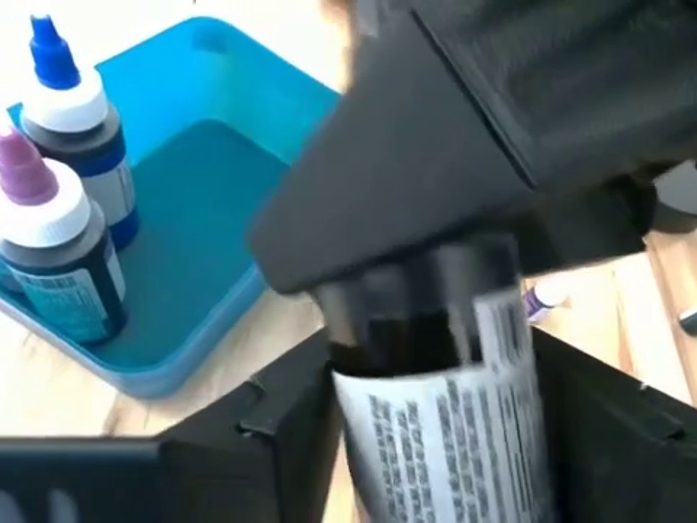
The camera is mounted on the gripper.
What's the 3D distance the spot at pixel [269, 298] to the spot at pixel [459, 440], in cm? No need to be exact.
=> around 21 cm
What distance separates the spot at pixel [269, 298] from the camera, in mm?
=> around 267 mm
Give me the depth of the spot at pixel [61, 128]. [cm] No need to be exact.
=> around 19 cm
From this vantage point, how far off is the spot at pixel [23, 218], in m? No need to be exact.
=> around 0.15 m
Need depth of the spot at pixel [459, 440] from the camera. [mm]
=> around 66 mm
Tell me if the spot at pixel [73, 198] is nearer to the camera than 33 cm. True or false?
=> true
